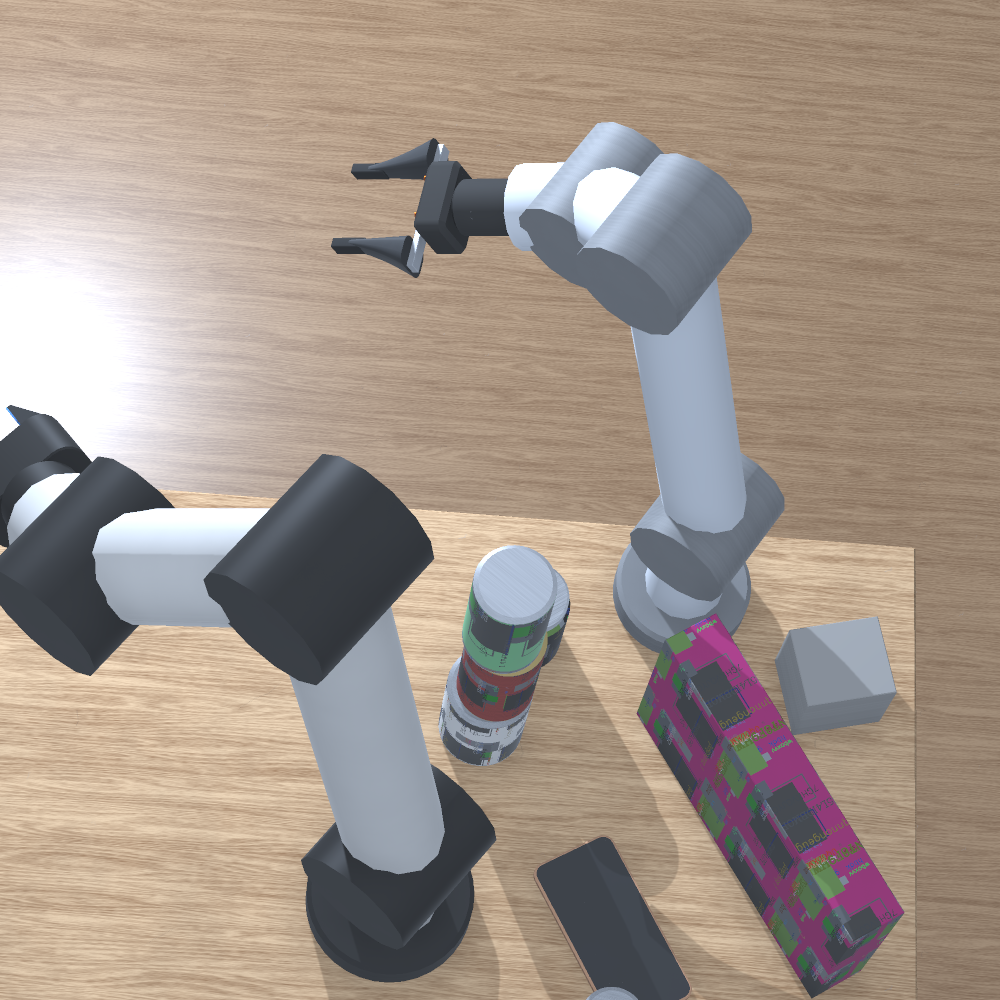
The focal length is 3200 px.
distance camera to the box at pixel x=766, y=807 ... 2.61 m
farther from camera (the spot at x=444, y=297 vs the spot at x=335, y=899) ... the spot at x=444, y=297
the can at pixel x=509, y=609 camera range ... 2.47 m
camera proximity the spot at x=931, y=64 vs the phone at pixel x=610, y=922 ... the phone at pixel x=610, y=922
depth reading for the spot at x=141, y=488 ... 2.30 m
